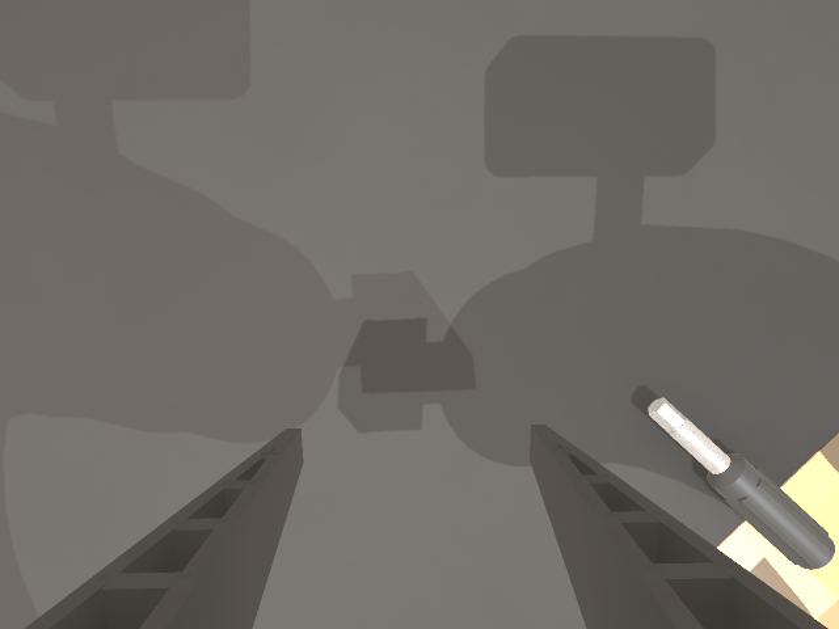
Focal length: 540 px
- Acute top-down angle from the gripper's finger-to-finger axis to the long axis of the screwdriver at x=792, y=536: 43°
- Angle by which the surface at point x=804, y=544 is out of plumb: 82°
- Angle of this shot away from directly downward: 5°
